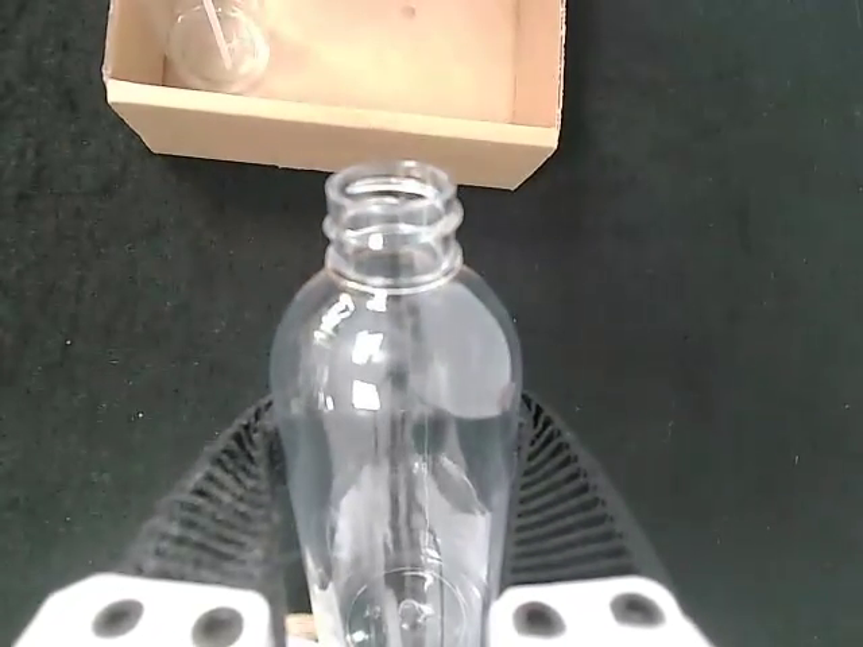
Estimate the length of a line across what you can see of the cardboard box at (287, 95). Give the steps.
Physical span ~ 15.1 cm
Opposite edges: (107, 95), (562, 95)
Apparent span = 562 - 107 = 455 px
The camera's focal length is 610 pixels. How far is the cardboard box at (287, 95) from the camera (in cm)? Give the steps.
Distance from the camera = focal length * physical span / apparent span = 610 * 15.1 / 455 = 20.2 cm
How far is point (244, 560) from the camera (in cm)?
9.1
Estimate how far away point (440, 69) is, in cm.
26.1
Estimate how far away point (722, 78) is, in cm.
27.9
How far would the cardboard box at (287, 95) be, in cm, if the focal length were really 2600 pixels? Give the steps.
Distance from the camera = focal length * physical span / apparent span = 2600 * 15.1 / 455 = 86.3 cm
